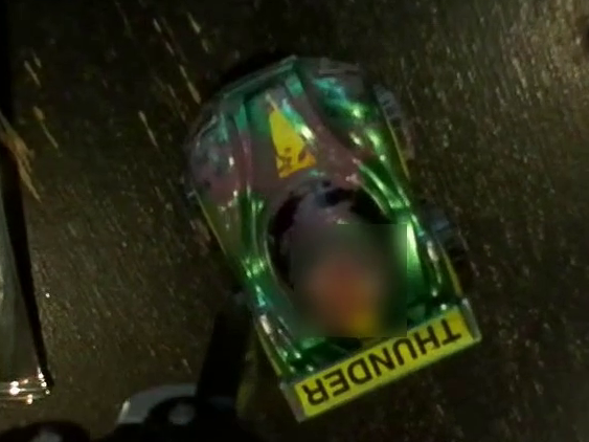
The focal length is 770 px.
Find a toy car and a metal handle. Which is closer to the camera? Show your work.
Toy car: at (344, 257), depth: about 17.9 cm
Metal handle: at (19, 377), depth: about 22.8 cm
Compare the depths: 17.9 < 22.8
Answer: toy car
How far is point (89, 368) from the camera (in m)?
0.232
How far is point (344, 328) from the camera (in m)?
0.187
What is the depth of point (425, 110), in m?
0.218
